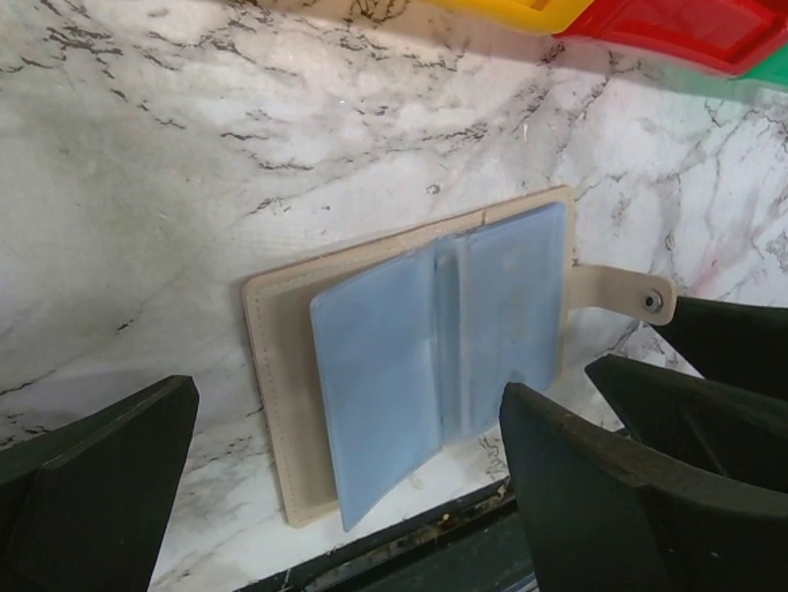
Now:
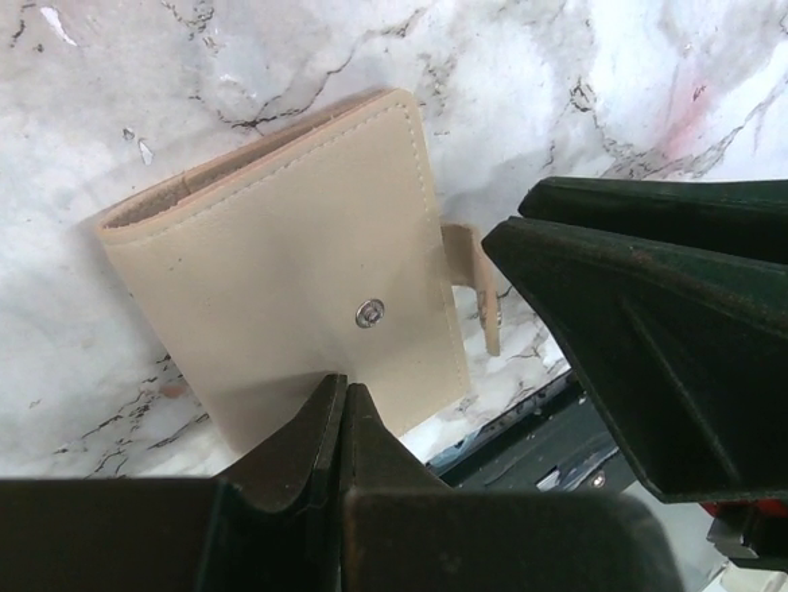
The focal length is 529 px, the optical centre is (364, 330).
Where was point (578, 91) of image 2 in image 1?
[668, 237]
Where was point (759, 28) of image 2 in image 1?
[742, 237]
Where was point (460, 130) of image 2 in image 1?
[622, 237]
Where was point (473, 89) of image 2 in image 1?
[632, 218]
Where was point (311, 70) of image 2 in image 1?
[585, 183]
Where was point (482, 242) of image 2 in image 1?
moved
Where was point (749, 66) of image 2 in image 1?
[736, 257]
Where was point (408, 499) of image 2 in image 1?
on the gripper
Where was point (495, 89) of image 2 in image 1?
[639, 222]
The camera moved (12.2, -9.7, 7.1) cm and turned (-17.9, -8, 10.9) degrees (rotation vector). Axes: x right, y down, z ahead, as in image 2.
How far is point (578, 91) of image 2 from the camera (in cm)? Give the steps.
Same point in image 1: (668, 237)
Lens distortion: small
Without the rotation = (668, 237) rotated by (17.9, 8, -10.9) degrees = (782, -53)
Parallax in x = 782 - 578 = 204 px
Pixels from centre = 782 - 364 = 418 px
Depth = (focal length · move right - pixels from centre · move ahead) / parallax = (529 · 12.2 - 418 · 7.1) / 204 = (6453.8 - 2967.8) / 204 = 3486 / 204 = 17.1 cm
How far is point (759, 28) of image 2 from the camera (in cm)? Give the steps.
Same point in image 1: (742, 237)
Lens distortion: small
Without the rotation = (742, 237) rotated by (17.9, 8, -10.9) degrees = (888, -80)
Parallax in x = 888 - 759 = 129 px
Pixels from centre = 888 - 364 = 524 px
Depth = (focal length · move right - pixels from centre · move ahead) / parallax = (529 · 12.2 - 524 · 7.1) / 129 = (6453.8 - 3720.4) / 129 = 2733.4 / 129 = 21.2 cm
